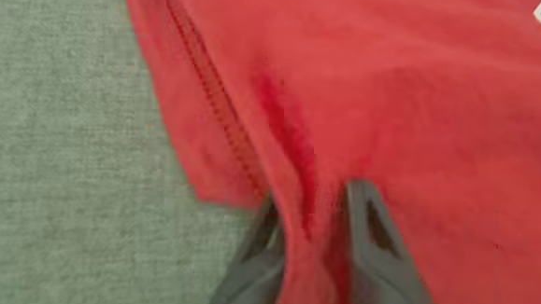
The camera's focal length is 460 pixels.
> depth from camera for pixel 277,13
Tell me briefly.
Somewhere near 137 mm.
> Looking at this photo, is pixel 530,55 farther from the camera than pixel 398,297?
Yes
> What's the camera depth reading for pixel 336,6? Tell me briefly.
About 139 mm.
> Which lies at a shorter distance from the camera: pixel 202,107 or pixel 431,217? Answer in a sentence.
Pixel 431,217 sits closer.
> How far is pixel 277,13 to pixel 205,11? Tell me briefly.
Just about 21 mm.
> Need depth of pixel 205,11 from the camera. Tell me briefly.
Roughly 137 mm from the viewpoint.
